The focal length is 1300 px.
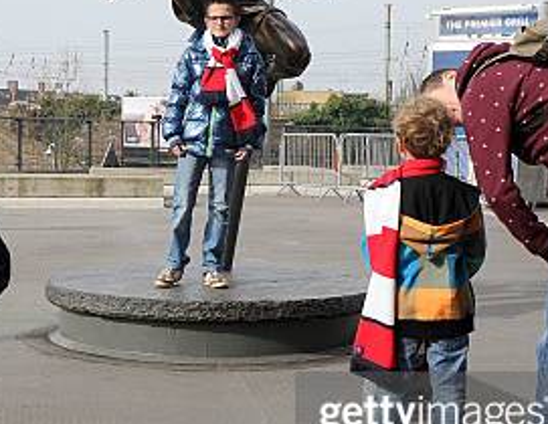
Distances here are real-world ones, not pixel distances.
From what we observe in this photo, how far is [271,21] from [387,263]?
3456 millimetres

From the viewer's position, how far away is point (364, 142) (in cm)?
3279

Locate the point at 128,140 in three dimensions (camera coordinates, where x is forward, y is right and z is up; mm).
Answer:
(37686, -4223, 2083)

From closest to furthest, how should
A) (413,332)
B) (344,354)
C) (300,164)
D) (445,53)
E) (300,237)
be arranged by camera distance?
(413,332), (344,354), (300,237), (445,53), (300,164)

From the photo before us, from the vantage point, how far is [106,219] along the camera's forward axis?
19420mm

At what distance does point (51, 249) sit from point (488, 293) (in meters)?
5.28

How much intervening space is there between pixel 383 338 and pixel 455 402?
36 centimetres

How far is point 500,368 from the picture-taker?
718 centimetres

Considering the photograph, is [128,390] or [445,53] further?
[445,53]

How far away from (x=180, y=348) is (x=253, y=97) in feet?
5.11

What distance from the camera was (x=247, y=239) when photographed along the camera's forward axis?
16.0m

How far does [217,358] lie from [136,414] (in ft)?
4.04

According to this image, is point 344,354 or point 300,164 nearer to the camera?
point 344,354

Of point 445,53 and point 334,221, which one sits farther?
point 445,53

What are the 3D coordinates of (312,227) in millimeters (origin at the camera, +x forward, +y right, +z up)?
(18608, 542, -218)

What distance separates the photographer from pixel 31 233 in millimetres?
16317

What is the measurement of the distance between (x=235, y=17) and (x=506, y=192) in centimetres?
338

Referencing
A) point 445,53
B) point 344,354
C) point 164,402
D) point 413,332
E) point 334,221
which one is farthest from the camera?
point 445,53

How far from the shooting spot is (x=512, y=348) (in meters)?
7.89

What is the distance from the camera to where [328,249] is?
14691 mm

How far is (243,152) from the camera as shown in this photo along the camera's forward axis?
7730 millimetres

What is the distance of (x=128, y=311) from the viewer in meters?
7.07

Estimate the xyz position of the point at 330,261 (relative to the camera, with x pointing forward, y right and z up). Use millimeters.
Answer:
(13061, 563, -497)
